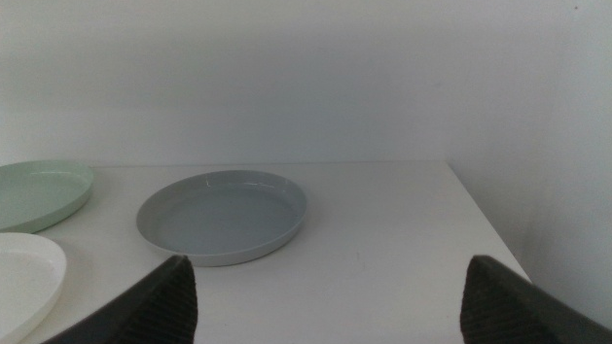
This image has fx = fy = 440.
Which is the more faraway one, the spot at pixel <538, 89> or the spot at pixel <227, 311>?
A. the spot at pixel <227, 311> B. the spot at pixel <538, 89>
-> B
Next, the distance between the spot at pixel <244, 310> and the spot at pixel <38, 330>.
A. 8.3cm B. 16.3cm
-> B
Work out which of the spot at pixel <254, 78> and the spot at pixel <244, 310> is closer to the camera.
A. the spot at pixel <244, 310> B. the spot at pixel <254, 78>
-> A
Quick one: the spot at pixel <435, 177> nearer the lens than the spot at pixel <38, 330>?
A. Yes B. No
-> B
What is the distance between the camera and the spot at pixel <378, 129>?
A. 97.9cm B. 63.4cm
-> B
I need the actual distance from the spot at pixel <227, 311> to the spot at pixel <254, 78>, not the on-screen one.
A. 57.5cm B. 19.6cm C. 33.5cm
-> C
